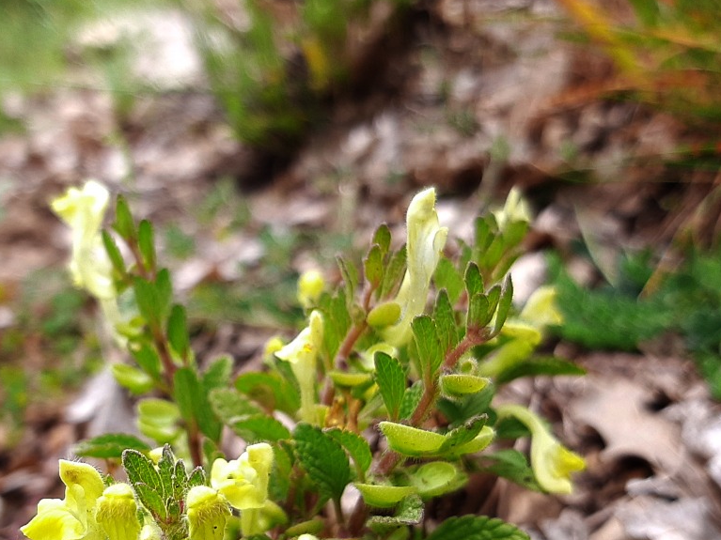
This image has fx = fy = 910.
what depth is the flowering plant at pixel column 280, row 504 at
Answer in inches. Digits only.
6.8
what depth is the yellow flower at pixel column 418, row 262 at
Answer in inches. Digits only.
6.3
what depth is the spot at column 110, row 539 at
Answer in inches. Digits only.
5.7
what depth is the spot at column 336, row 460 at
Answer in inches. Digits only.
6.0
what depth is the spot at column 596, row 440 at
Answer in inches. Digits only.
9.4
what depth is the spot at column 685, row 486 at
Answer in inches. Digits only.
8.4
